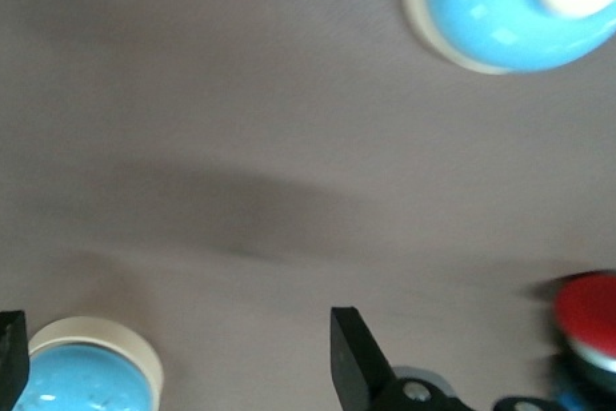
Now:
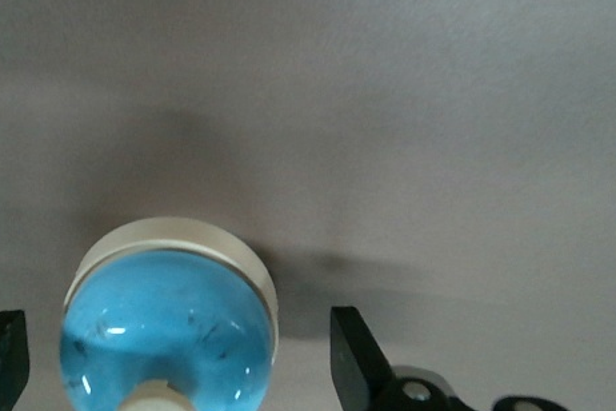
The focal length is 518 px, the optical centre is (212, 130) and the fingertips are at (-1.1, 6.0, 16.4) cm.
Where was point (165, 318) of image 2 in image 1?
[76, 393]
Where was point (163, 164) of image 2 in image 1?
[89, 285]
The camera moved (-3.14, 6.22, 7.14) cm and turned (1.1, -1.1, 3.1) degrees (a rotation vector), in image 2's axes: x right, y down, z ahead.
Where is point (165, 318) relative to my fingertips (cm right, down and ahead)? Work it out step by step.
In image 1: (76, 393)
Lens distortion: small
Corrected for the turn = (76, 393) rotated by (-1.1, 1.1, -3.1) degrees = (100, 411)
Parallax in y = 411 - 318 = 93 px
Pixels from centre = 411 - 130 = 281 px
Depth = (focal length * move down - pixels from centre * move ahead) / parallax = (518 * 6.22 - 281 * 7.14) / 93 = (3221.96 - 2006.34) / 93 = 1215.62 / 93 = 13.1 cm
Right of the camera = (x - centre x) * depth / focal length = (165 - 212) * 13.1 / 518 = -1.2 cm
Down from the camera = (y - centre y) * depth / focal length = (318 - 130) * 13.1 / 518 = 4.8 cm
From the fingertips = (right, down, depth) - fingertips = (-1.2, 4.8, 13.1) - (-1.1, 6.0, 16.4) = (-0.1, -1.2, -3.3) cm
Is that point where the fingertips would close? maybe
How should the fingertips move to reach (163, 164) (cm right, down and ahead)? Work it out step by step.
In image 1: (89, 285)
Lens distortion: small
Corrected for the turn = (89, 285) rotated by (-1.1, 1.1, -3.1) degrees = (108, 301)
Parallax in y = 301 - 164 = 137 px
Pixels from centre = 301 - 130 = 171 px
Depth = (focal length * move down - pixels from centre * move ahead) / parallax = (518 * 6.22 - 171 * 7.14) / 137 = (3221.96 - 1220.94) / 137 = 2001.02 / 137 = 14.6 cm
Right of the camera = (x - centre x) * depth / focal length = (163 - 212) * 14.6 / 518 = -1.4 cm
Down from the camera = (y - centre y) * depth / focal length = (164 - 130) * 14.6 / 518 = 1.0 cm
From the fingertips = (right, down, depth) - fingertips = (-1.4, 1.0, 14.6) - (-1.1, 6.0, 16.4) = (-0.3, -5.0, -1.8) cm
Is that point where the fingertips would close? no
